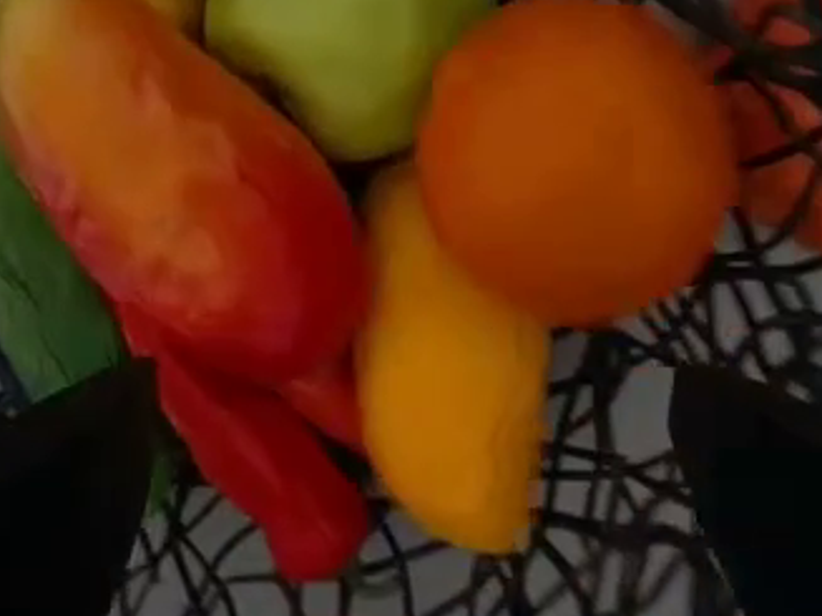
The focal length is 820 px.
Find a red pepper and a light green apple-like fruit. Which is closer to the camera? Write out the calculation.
Red pepper: at (265, 463), depth ≈ 23.7 cm
Light green apple-like fruit: at (350, 8), depth ≈ 19.3 cm
Compare the depths: 19.3 < 23.7
Closer: light green apple-like fruit
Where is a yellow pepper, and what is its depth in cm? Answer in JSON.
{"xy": [446, 388], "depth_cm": 21.4}
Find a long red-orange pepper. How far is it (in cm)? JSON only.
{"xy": [177, 182], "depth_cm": 18.8}
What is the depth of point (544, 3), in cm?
18.2
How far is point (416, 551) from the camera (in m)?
0.293
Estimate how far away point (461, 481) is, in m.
0.219
